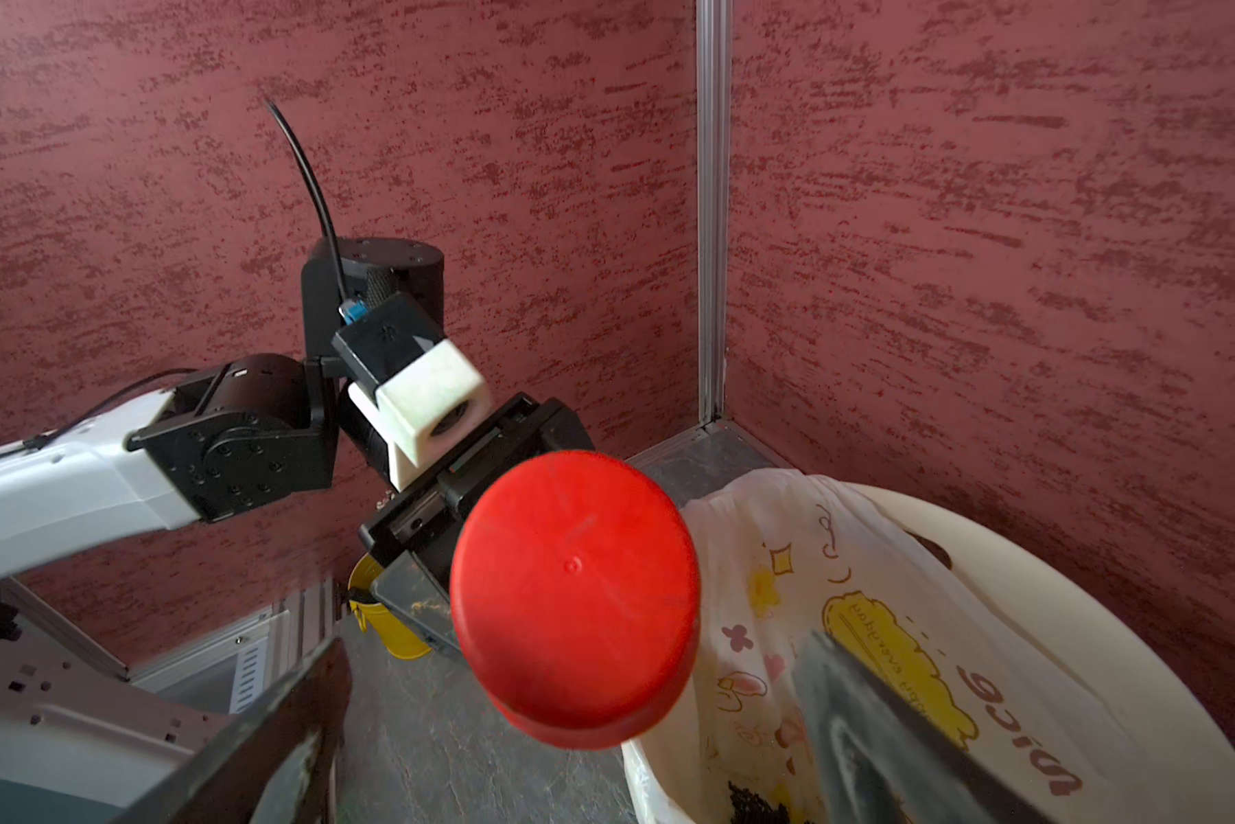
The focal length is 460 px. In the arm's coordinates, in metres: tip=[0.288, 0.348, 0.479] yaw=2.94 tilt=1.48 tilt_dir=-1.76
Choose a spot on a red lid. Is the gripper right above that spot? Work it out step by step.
Red lid: pixel (573, 588)
Going straight down, the gripper lands at: (581, 704)
Gap right in the image ≈ 0.001 m
Gap up in the image ≈ 0.020 m
Image right, in the arm's axes = (cos(yaw), sin(yaw)) = (cos(2.94), sin(2.94)) = (-0.980, 0.200)
Image up, in the arm's axes = (-sin(yaw), cos(yaw)) = (-0.200, -0.980)
Move = gap right × image right + gap up × image up = 0.001 × (-0.980, 0.200) + 0.020 × (-0.200, -0.980) = (-0.005, -0.019) m
Goal = tip + move = (0.288, 0.348) + (-0.005, -0.019) = (0.283, 0.329) m
Length of the move = √((-0.005)² + (-0.019)²) = 0.01965 m
Lined up (within 0.02 m)? 0.01965 < 0.02, so yes
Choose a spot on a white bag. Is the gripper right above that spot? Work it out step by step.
White bag: pixel (807, 564)
Going straight down, the gripper lands at: (581, 704)
Gap right in the image ≈ 0.140 m
Gap up in the image ≈ 0.176 m
Image right, in the arm's axes = (cos(yaw), sin(yaw)) = (cos(2.94), sin(2.94)) = (-0.980, 0.200)
Image up, in the arm's axes = (-sin(yaw), cos(yaw)) = (-0.200, -0.980)
Move = gap right × image right + gap up × image up = 0.140 × (-0.980, 0.200) + 0.176 × (-0.200, -0.980) = (-0.172, -0.144) m
Goal = tip + move = (0.288, 0.348) + (-0.172, -0.144) = (0.116, 0.204) m
Length of the move = √((-0.172)² + (-0.144)²) = 0.224 m
Lined up (within 0.02 m)? 0.224 ≥ 0.02, so no
